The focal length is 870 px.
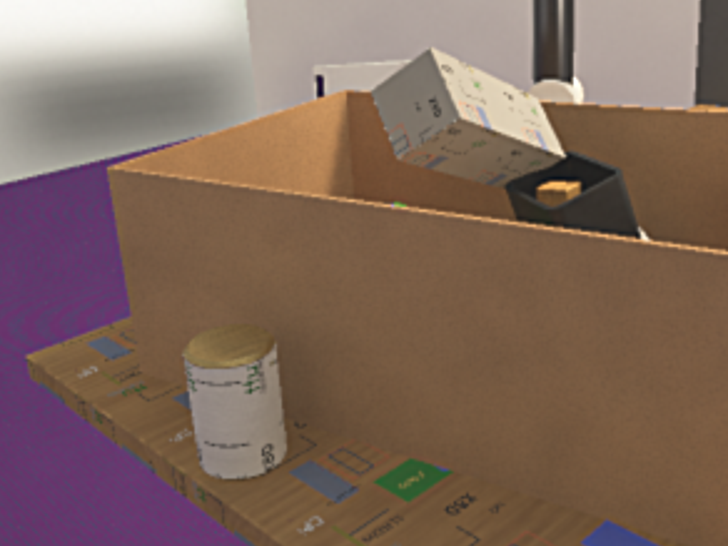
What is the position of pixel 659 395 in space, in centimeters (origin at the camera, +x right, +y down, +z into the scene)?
(19.9, 8.2, 59.3)

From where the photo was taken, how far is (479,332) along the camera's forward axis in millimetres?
657

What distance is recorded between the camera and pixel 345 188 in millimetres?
1164

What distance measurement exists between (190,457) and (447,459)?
222 mm

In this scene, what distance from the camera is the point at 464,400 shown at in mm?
688

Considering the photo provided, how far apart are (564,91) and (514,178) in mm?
355

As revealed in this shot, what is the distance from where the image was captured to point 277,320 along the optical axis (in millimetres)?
774

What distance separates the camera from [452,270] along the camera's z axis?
0.651m

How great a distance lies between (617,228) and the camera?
819 mm

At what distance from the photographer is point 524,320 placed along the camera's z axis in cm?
63.1

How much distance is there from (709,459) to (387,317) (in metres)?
0.255

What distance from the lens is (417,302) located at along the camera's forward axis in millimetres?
680

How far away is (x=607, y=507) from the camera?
2.130 feet

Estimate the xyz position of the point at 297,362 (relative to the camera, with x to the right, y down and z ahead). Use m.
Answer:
(-0.058, 0.078, 0.779)

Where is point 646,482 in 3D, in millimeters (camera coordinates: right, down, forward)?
(199, 146, 623)
